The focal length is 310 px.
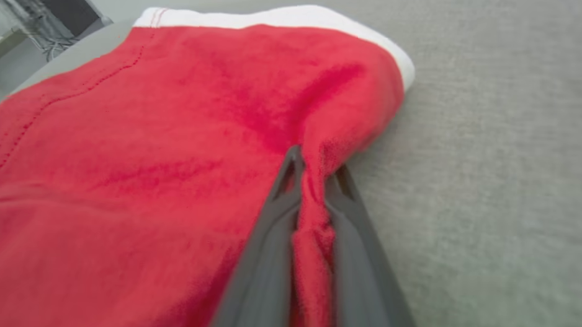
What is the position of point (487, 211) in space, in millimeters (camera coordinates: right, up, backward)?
(60, -15, -89)

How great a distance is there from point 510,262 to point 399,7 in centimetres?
17.0

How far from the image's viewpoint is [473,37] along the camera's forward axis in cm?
14.2

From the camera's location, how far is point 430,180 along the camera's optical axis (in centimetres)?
10.3

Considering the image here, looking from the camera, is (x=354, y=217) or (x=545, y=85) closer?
(x=354, y=217)

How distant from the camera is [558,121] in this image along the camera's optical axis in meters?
0.10

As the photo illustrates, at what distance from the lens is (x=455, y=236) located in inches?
3.50

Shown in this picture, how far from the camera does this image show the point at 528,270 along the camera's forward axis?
7.7cm

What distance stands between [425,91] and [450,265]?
76 millimetres

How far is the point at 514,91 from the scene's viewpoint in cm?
11.2

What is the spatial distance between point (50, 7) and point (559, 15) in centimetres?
212.9

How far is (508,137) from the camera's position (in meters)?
0.10

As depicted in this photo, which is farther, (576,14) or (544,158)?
(576,14)

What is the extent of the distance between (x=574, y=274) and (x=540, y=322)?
0.02 meters

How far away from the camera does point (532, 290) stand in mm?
74

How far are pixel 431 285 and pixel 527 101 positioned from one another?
0.266 ft

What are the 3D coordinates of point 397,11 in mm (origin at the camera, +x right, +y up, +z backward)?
(68, 99, -184)

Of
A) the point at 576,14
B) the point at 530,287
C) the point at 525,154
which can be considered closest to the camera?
the point at 530,287

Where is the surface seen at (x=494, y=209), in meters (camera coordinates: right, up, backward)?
(0.062, -0.014, -0.089)

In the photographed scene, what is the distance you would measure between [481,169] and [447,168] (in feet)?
0.04

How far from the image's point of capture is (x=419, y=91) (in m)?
0.13

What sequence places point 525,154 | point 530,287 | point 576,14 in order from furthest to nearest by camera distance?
point 576,14 > point 525,154 > point 530,287
